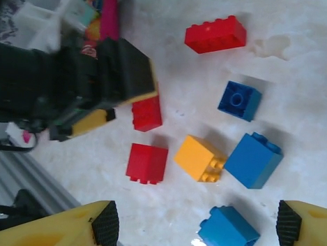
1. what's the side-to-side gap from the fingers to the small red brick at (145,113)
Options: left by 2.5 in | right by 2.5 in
left by 2.5 in
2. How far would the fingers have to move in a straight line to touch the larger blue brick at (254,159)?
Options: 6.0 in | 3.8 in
6.0 in
